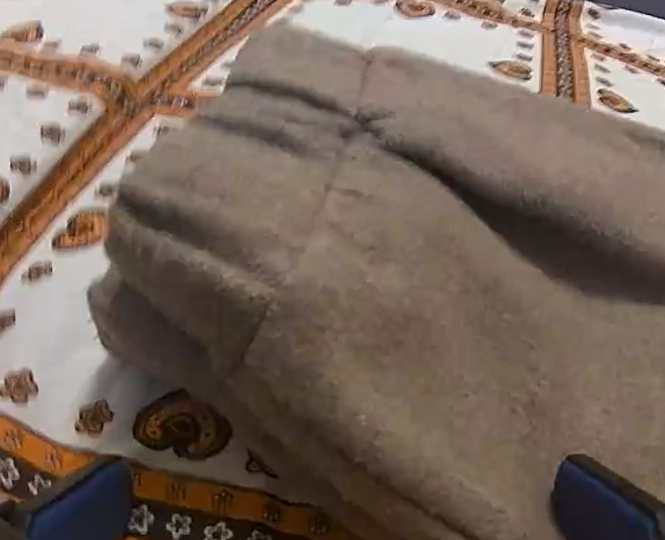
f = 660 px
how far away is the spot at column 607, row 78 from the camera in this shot 0.381 m.
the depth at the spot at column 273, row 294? 0.140 m.
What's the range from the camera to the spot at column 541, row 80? 0.355 m.
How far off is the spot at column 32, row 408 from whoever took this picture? 0.169 m.
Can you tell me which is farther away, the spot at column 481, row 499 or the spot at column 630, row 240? The spot at column 630, row 240.
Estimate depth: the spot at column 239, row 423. 0.155 m.
